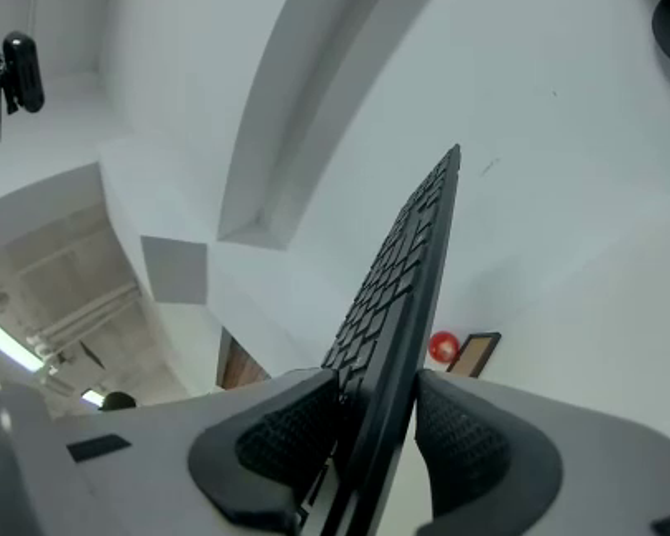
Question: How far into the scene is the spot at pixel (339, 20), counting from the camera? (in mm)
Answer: 390mm.

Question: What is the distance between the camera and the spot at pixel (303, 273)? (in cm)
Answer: 79.1cm.

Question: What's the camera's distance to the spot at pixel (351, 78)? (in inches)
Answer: 17.5in.

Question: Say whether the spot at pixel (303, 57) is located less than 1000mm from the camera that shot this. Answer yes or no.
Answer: Yes.

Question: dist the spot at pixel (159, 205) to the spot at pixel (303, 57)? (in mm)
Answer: 747mm.

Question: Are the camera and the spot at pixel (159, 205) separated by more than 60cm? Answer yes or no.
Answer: Yes.

